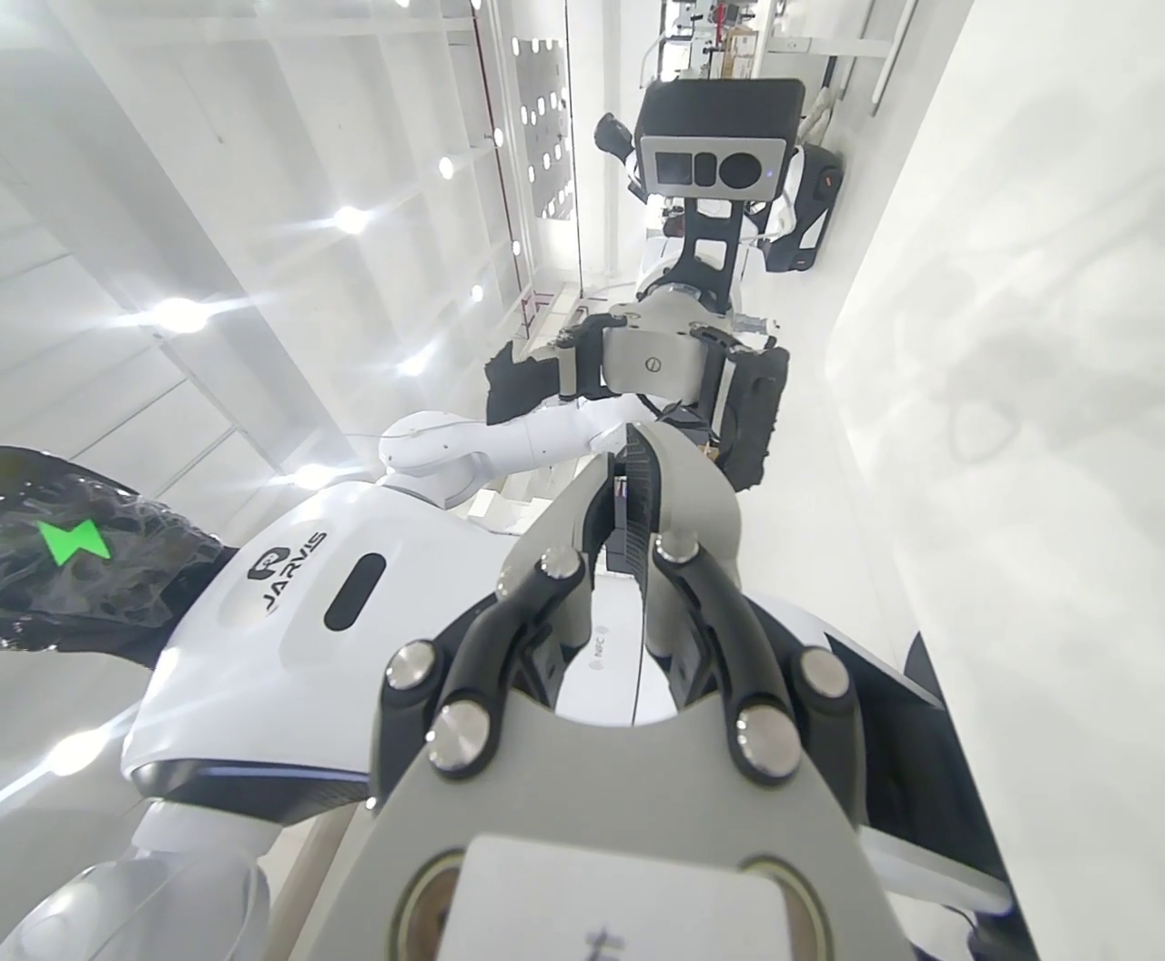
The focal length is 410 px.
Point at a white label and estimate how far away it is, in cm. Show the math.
Pixel: (528, 899)
Edges: (454, 898), (783, 898)
Apparent span = 783 − 454 = 329 px
True span ≈ 3.7 cm
Depth = focal length × true span ÷ apparent span = 410 × 3.7 ÷ 329 = 4.6 cm
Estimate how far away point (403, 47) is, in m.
4.457
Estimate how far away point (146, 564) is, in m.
0.400
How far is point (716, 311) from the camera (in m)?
0.234
